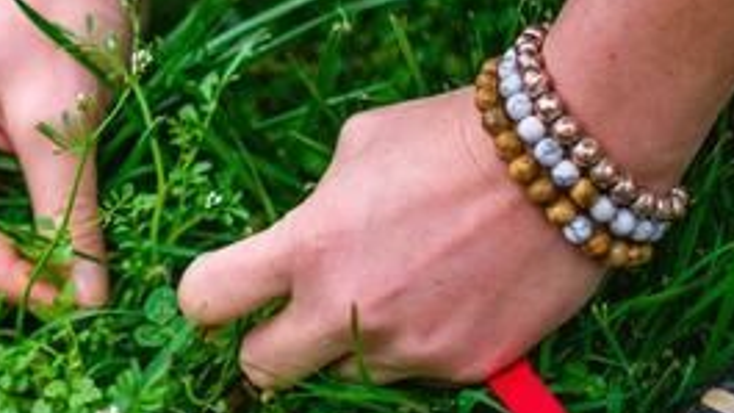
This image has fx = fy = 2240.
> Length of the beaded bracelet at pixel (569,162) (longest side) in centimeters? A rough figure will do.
7
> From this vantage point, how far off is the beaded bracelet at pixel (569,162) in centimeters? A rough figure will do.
59
